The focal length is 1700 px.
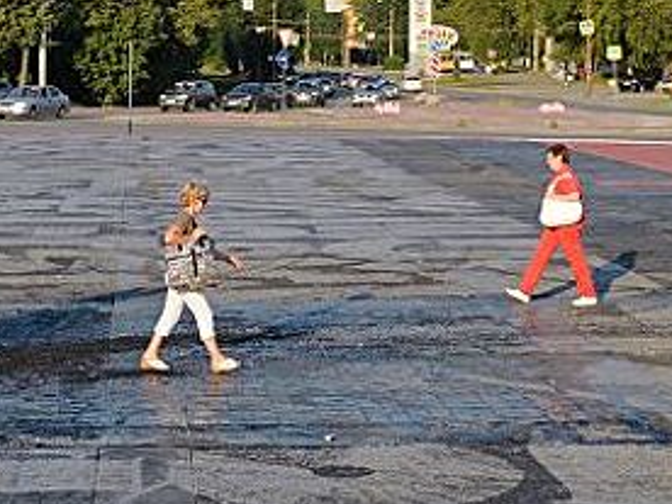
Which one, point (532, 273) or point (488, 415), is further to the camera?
point (532, 273)

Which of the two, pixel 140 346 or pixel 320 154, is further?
pixel 320 154

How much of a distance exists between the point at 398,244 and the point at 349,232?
4.90 feet

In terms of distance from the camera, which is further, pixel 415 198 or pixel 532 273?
pixel 415 198

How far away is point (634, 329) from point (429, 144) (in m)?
29.3

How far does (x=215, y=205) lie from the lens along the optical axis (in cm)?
2525

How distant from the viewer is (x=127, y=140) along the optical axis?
44.3 meters

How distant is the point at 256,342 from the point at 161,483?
4.74 metres

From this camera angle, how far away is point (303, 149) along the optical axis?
1618 inches

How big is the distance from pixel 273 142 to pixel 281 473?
117 feet

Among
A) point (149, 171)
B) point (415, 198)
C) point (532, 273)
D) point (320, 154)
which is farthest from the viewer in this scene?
point (320, 154)

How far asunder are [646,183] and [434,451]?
21.0 m

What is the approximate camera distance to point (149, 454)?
31.0 ft

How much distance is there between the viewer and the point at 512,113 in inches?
2826

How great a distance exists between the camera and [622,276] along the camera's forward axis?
17.5 meters

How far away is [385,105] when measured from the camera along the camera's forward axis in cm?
7081

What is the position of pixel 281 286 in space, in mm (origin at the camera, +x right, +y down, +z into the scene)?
(-540, 336, 16713)

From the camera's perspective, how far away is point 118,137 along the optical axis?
45727mm

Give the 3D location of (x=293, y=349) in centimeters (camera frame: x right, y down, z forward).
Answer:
(-33, 75, 1314)

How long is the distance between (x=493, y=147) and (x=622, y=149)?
3195mm

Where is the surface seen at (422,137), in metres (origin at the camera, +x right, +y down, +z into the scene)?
(2.44, -3.23, 47.98)

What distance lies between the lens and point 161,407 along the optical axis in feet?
35.3

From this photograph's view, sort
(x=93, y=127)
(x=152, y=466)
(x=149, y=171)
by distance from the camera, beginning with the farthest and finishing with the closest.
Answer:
(x=93, y=127) > (x=149, y=171) > (x=152, y=466)
